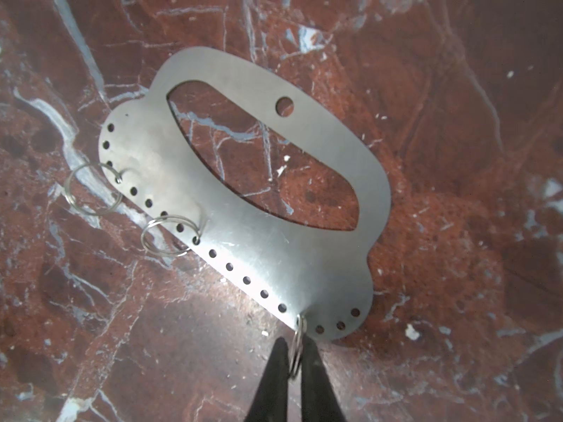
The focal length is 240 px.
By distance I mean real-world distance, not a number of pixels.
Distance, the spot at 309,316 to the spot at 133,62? approx. 5.6 inches
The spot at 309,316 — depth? approx. 4.2 inches
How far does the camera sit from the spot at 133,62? approx. 4.7 inches
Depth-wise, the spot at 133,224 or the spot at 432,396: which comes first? the spot at 432,396
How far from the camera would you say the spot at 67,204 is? approx. 5.3 inches
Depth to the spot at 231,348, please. approx. 4.6 inches
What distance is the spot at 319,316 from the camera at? approx. 4.2 inches
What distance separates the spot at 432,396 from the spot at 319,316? approx. 2.2 inches
